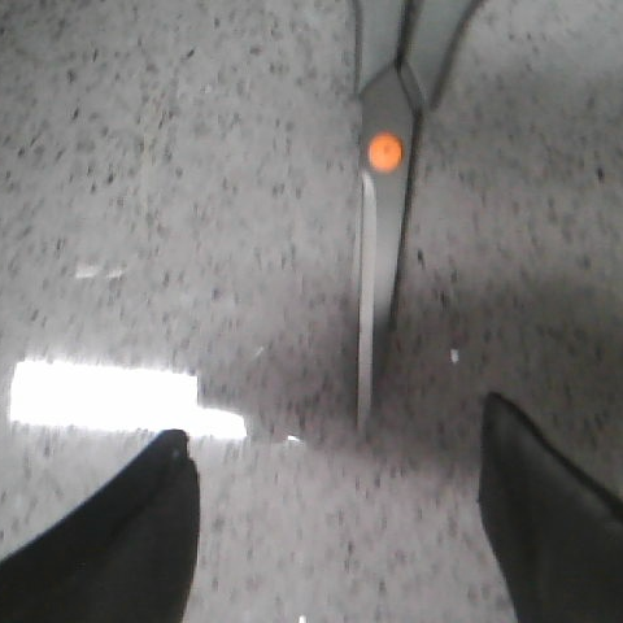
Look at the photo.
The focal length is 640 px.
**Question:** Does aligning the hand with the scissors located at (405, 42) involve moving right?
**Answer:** yes

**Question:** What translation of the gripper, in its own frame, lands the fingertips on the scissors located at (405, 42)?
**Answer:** right by 0.7 inches, up by 2.9 inches, forward by 4.1 inches

